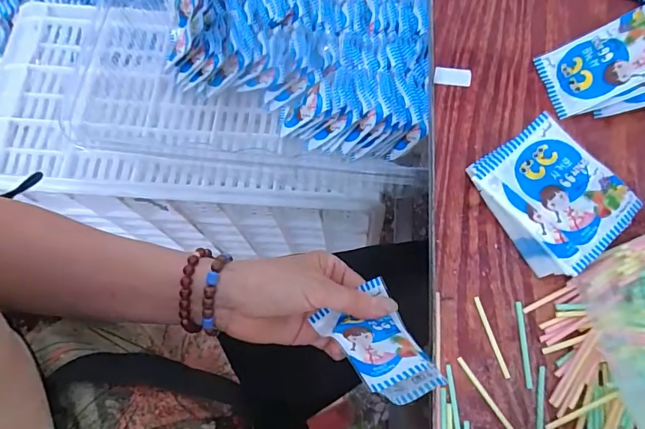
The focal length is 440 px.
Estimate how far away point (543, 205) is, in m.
0.331
